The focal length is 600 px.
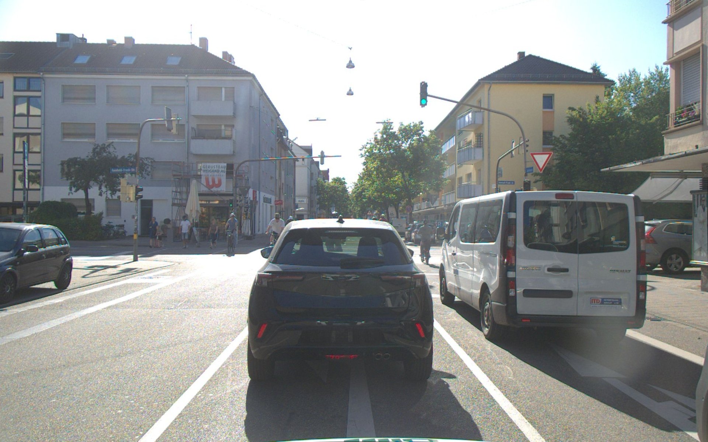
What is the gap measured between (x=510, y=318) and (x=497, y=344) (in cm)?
55

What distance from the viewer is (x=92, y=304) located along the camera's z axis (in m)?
11.2

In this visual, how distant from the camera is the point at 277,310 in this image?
206 inches

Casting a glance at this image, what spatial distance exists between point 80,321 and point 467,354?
19.8ft

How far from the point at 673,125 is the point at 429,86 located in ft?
29.3

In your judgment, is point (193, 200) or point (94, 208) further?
point (94, 208)

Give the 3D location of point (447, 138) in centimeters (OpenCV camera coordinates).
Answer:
(1005, -862, 6843)

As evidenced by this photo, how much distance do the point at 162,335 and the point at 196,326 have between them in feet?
2.55

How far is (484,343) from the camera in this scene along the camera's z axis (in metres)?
7.66

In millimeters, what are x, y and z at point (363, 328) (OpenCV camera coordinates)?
(27, 946, 5307)

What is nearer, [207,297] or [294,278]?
[294,278]

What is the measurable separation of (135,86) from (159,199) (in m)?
8.70

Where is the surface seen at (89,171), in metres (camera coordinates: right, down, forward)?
(-17.10, -2.76, 37.72)

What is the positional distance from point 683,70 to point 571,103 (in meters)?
33.4

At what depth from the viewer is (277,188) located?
6620 cm

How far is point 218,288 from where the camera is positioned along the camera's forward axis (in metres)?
13.5

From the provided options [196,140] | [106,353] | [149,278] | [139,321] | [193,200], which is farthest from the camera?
[196,140]

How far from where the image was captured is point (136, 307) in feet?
35.8

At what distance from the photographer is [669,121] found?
15.4m

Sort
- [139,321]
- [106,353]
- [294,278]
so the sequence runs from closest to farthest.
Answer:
[294,278]
[106,353]
[139,321]

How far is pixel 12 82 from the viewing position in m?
46.4

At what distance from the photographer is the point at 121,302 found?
11.4 m

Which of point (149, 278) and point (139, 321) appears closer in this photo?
point (139, 321)
